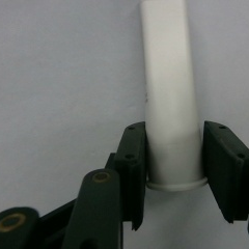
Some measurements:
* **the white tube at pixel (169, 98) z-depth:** 8.9 centimeters
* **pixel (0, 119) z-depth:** 11.5 centimeters
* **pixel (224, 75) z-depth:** 10.9 centimeters
